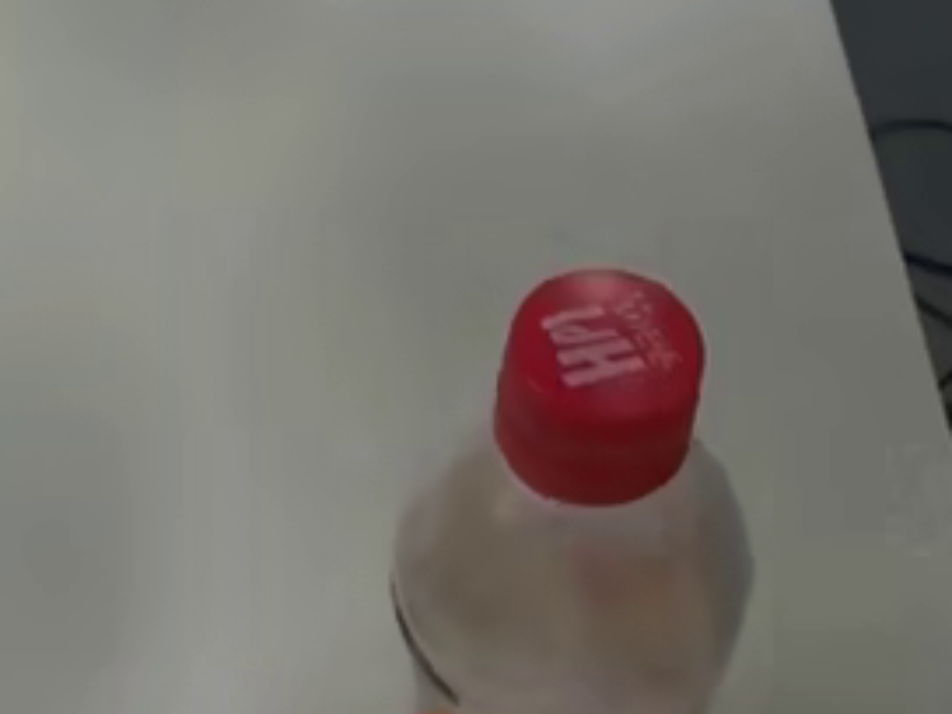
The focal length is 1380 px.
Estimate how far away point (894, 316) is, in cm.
49.3
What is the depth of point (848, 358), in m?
0.481
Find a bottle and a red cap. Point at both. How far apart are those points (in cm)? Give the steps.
Bottle: at (565, 610), depth ≈ 22.9 cm
Red cap: at (600, 386), depth ≈ 20.2 cm
Gap in the image plane ≈ 3.6 cm
Depth gap = 22.9 − 20.2 = 2.7 cm
Total distance = √(gap in the image plane² + depth gap²) = √(3.6² + 2.7²) = 4.5 cm
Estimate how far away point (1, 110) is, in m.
0.537
